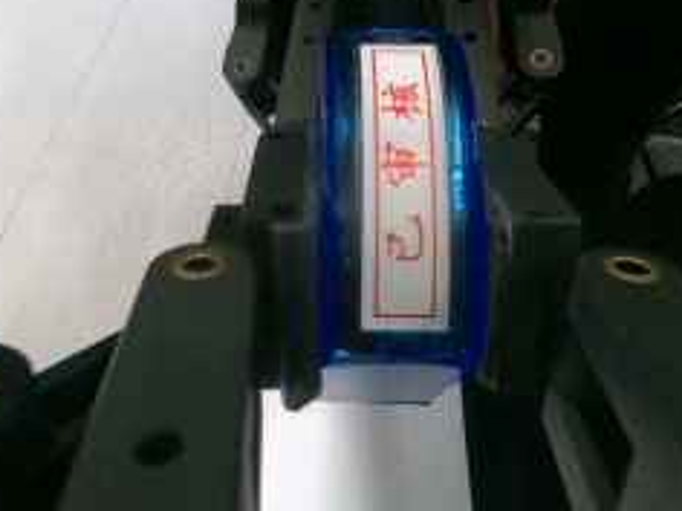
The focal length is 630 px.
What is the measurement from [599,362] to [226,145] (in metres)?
0.27

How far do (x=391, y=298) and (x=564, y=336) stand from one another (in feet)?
0.08

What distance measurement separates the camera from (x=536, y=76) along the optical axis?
14.4 centimetres

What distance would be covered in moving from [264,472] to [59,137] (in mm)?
201

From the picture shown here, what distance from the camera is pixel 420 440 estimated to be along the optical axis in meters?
0.24

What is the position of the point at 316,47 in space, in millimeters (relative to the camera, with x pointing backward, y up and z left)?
(-154, 52, 6)

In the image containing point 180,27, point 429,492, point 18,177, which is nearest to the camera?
point 429,492

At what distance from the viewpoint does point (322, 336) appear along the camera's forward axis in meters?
0.10

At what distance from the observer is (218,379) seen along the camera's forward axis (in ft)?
0.21

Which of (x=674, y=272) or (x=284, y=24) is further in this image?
(x=284, y=24)

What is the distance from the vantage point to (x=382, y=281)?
0.317 ft

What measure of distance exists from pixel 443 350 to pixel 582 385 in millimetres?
22

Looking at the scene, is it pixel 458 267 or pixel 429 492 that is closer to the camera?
pixel 458 267

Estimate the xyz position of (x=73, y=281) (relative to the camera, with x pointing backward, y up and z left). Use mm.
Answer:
(-262, -11, 112)

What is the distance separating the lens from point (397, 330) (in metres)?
0.10

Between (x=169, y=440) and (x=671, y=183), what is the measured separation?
37.7 cm

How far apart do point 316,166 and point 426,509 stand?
0.16m

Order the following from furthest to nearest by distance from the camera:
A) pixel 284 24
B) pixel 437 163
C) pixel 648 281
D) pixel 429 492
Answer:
pixel 429 492 > pixel 284 24 > pixel 437 163 > pixel 648 281

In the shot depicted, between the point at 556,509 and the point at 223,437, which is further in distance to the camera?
the point at 556,509

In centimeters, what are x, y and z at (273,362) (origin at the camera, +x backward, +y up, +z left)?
(-9.3, -1.6, 1.0)

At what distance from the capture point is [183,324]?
0.07 meters

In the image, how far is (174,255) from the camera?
0.274 feet

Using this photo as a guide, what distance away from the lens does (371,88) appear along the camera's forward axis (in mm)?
104
